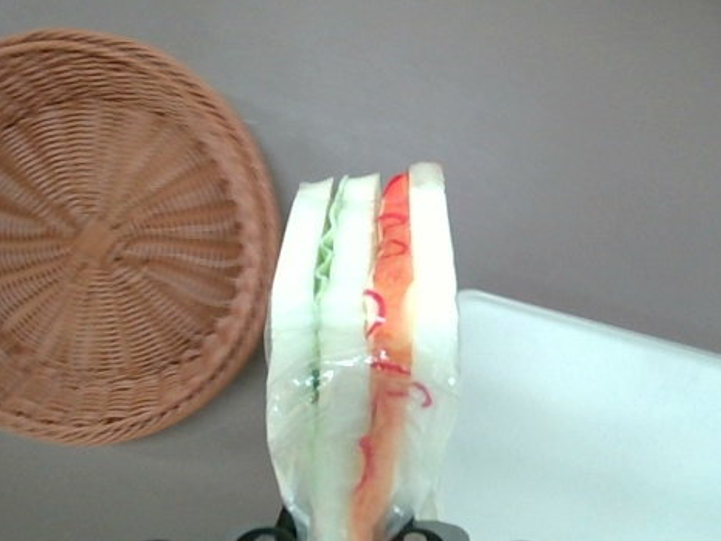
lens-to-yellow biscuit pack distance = Not in view.
farther object (the surface at (331, 540) | the basket @ (72, 231)) = The basket @ (72, 231).
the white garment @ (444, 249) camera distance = Can't see any white garment.
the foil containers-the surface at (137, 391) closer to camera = Foil containers not found.
the surface at (56, 529) z distance from camera = 50.7 cm.
